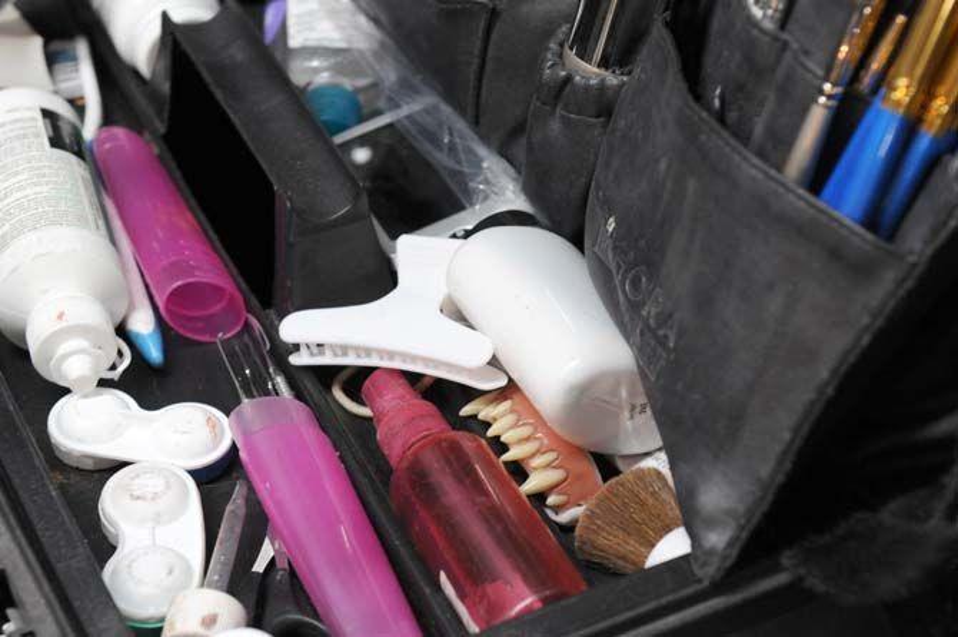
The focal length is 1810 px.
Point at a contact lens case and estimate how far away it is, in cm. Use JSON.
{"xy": [139, 434], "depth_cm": 62.1}
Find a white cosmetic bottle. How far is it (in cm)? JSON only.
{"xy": [554, 337], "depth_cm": 60.3}
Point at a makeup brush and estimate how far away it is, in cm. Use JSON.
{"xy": [632, 523], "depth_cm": 58.6}
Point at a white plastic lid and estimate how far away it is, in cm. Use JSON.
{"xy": [75, 342], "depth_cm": 62.0}
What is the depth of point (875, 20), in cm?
51.9
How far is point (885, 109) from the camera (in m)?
0.513
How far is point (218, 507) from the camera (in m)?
0.619
